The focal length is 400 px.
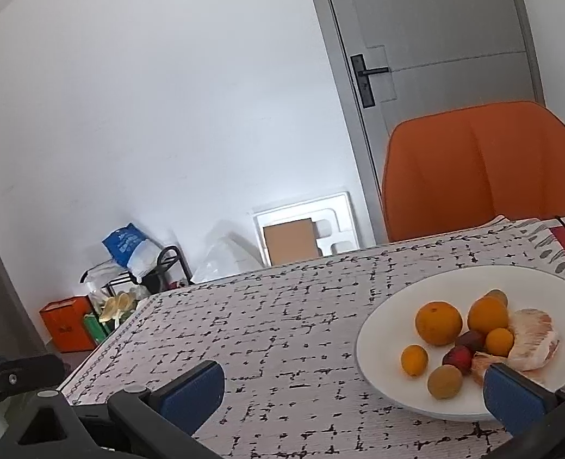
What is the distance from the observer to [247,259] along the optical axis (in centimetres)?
188.7

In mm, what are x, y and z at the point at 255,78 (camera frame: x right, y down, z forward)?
(-140, -680, 1750)

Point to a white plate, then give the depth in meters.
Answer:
(547, 290), 0.309 meters

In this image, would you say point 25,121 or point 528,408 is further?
point 25,121

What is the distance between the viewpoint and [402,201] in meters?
0.754

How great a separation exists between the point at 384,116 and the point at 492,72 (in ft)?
1.701

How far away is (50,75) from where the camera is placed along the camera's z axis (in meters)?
1.973

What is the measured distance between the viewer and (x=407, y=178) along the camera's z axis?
0.765 m

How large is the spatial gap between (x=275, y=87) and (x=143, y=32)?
765 mm

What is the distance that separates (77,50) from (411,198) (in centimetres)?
203.9

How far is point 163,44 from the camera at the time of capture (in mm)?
1787

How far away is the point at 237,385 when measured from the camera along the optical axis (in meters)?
0.388

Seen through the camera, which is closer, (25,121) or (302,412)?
(302,412)

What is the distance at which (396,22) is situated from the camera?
1.514m

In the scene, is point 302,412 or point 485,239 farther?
point 485,239

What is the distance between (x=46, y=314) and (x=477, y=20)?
2.968 metres

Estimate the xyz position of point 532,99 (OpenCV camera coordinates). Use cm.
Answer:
(105.0, -59.7, 146.0)

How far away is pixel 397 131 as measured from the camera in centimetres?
80.6
